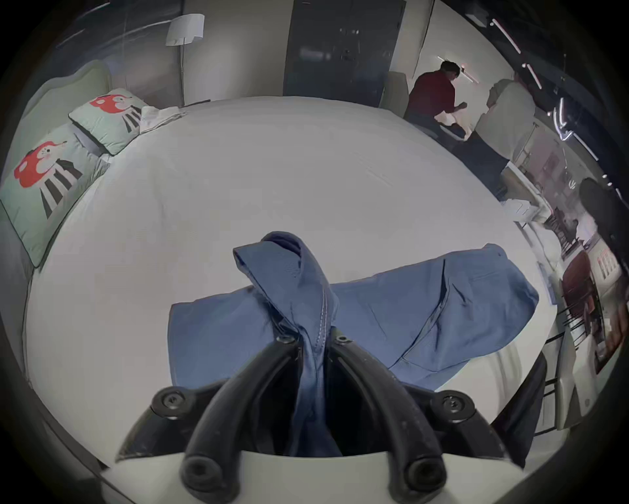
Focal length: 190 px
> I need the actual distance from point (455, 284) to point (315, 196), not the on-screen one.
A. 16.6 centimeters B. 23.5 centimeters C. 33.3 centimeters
B
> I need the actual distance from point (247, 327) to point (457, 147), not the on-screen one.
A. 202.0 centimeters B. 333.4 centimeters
A
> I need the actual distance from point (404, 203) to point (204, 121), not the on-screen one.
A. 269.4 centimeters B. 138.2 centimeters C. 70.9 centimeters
C
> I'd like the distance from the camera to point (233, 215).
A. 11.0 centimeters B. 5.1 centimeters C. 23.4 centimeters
C
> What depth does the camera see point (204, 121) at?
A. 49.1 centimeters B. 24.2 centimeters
A
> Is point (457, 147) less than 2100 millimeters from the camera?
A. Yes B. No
A
